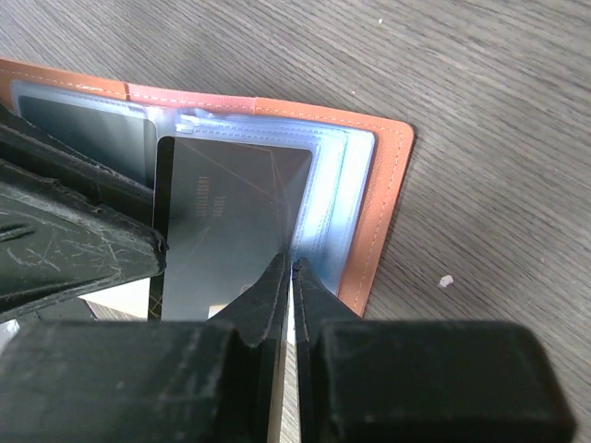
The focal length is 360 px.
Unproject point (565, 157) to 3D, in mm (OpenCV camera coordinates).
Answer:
(78, -19, 104)

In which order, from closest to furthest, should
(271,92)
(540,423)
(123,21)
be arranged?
(540,423) → (271,92) → (123,21)

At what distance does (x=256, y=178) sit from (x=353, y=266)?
50 millimetres

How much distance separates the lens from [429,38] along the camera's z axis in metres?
0.12

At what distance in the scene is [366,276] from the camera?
139 mm

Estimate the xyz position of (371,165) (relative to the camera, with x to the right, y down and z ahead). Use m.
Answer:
(0.027, -0.020, 0.130)

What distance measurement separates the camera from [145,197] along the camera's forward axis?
0.12 meters

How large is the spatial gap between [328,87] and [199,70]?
73 millimetres

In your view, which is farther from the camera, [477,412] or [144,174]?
[144,174]

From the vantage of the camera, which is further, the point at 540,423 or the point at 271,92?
the point at 271,92

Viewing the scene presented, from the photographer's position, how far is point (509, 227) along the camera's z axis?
114 mm

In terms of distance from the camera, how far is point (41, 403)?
3.0cm

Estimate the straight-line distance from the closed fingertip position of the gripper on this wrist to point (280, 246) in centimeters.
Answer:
0.9

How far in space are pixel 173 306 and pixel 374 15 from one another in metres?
0.14

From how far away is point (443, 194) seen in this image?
12.4 cm

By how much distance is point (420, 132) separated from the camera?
125 millimetres

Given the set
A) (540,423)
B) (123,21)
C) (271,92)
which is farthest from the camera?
(123,21)

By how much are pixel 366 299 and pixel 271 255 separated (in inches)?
1.65

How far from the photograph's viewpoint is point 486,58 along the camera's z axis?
0.367 feet

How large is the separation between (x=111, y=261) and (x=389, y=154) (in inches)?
3.84

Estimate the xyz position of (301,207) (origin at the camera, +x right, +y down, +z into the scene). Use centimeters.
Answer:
(0.2, -0.5, 14.1)

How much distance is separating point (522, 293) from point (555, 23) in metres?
0.08

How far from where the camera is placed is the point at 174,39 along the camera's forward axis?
0.602ft

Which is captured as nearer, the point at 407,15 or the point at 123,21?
the point at 407,15

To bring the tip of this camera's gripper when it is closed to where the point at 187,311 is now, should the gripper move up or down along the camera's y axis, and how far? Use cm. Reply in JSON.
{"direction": "down", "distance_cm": 2.0}

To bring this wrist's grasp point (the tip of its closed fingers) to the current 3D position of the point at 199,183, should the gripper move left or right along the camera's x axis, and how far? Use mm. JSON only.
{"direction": "left", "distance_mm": 32}

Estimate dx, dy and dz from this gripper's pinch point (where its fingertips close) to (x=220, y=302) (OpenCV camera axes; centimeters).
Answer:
(-3.0, 1.6, 0.3)
